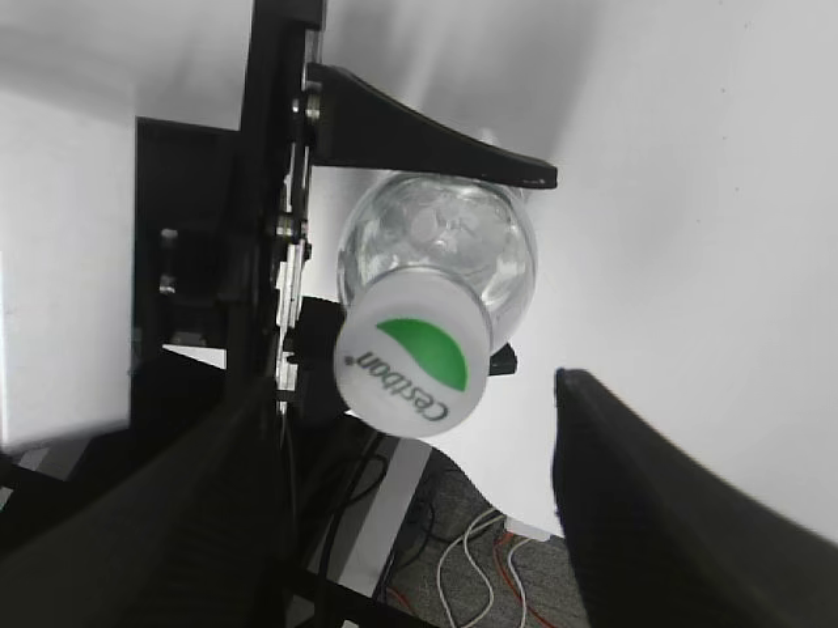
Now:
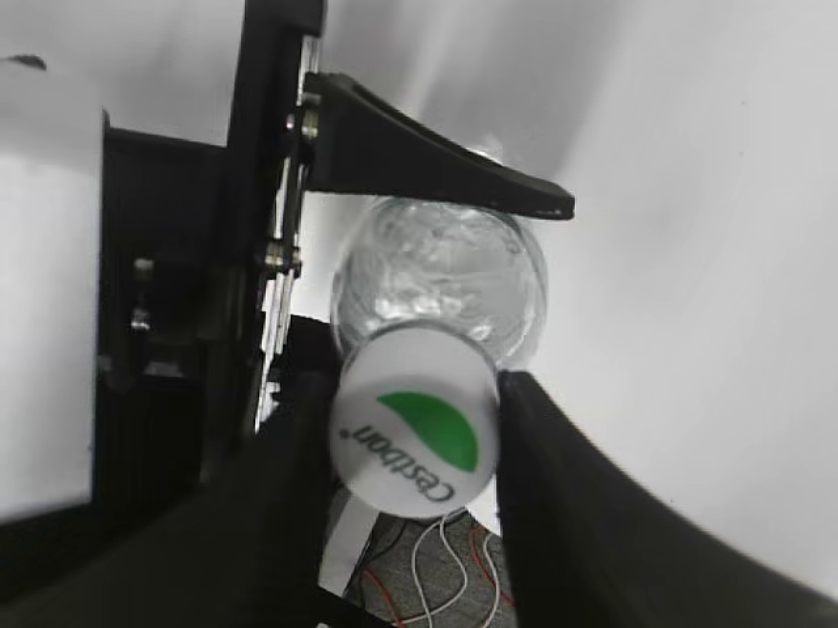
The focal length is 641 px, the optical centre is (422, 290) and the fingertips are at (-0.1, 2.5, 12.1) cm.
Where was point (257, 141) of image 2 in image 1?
[266, 124]
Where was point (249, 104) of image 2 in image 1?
[258, 90]
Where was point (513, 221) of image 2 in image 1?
[503, 194]
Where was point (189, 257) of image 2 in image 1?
[209, 225]
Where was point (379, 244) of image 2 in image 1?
[379, 216]
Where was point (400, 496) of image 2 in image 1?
[399, 417]
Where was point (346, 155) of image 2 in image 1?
[347, 132]
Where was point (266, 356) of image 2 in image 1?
[280, 329]
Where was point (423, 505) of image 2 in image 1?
[421, 425]
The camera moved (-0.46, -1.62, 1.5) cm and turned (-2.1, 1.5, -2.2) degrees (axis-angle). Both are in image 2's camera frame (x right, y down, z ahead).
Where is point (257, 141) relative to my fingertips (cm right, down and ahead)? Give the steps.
Match in image 1: (266, 124)
Lens distortion: small
Corrected for the turn = (266, 124) rotated by (2.1, -1.5, 2.2) degrees = (253, 91)
Disparity in y = 91 − 141 = -50 px
Pixels from centre = 91 − 290 = -199 px
Depth = (focal length × move down − pixels from centre × move ahead) ÷ disparity = (641 × (-1.62) − (-199) × 1.5) ÷ (-50) = (-1038.42 − (-298.5)) ÷ (-50) = -739.92 ÷ (-50) = 14.8 cm
Right of the camera = (x − centre x) × depth ÷ focal length = (257 − 422) × 14.8 ÷ 641 = -3.8 cm
Down from the camera = (y − centre y) × depth ÷ focal length = (141 − 290) × 14.8 ÷ 641 = -3.4 cm
Offset = (right, down, depth) − fingertips = (-3.8, -3.4, 14.8) − (-0.1, 2.5, 12.1) = (-3.7, -5.9, 2.7) cm
Would closing now pinch that exact spot? no
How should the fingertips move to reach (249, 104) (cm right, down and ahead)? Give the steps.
Match in image 1: (258, 90)
Lens distortion: small
Corrected for the turn = (258, 90) rotated by (2.1, -1.5, 2.2) degrees = (246, 56)
Disparity in y = 56 − 104 = -48 px
Pixels from centre = 56 − 290 = -234 px
Depth = (focal length × move down − pixels from centre × move ahead) ÷ disparity = (641 × (-1.62) − (-234) × 1.5) ÷ (-48) = (-1038.42 − (-351)) ÷ (-48) = -687.42 ÷ (-48) = 14.3 cm
Right of the camera = (x − centre x) × depth ÷ focal length = (249 − 422) × 14.3 ÷ 641 = -3.9 cm
Down from the camera = (y − centre y) × depth ÷ focal length = (104 − 290) × 14.3 ÷ 641 = -4.1 cm
Offset = (right, down, depth) − fingertips = (-3.9, -4.1, 14.3) − (-0.1, 2.5, 12.1) = (-3.8, -6.6, 2.2) cm
Would closing now pinch that exact spot? no
